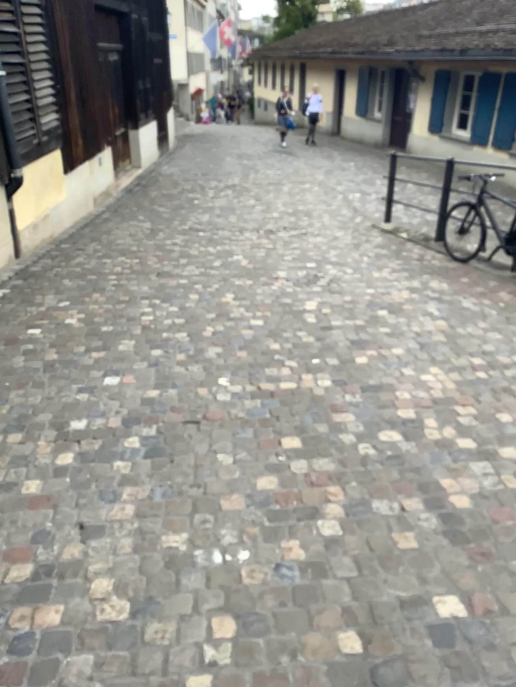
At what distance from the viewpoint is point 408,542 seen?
2.06m

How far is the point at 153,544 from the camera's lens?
2.06m

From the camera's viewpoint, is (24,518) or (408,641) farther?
(24,518)

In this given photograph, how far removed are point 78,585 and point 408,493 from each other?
4.29 feet

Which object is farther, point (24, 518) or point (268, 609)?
point (24, 518)

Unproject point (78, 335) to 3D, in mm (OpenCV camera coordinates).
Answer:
(-1268, -4, 4012)

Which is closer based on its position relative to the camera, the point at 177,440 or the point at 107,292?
the point at 177,440

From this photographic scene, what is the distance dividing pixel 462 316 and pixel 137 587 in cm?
336

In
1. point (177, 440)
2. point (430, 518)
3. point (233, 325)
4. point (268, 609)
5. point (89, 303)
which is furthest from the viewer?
point (89, 303)

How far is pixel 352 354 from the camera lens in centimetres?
372

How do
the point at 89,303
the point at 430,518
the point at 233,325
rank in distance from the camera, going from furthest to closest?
the point at 89,303 > the point at 233,325 > the point at 430,518

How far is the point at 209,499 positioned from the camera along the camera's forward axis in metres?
2.31

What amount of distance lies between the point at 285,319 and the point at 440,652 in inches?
114

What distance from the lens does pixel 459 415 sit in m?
2.94

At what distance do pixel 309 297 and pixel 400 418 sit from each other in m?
1.99

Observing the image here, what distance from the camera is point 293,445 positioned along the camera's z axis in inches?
106

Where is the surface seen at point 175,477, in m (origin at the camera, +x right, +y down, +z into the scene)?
(-0.36, 0.62, 2.45)

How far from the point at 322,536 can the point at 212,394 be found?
1272mm

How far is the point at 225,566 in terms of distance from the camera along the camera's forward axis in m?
1.96

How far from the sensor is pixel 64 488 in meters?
2.38

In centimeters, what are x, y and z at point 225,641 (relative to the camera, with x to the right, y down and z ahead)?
(-9, 90, 167)

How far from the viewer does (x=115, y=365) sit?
355cm

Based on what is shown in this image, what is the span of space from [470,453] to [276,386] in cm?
113
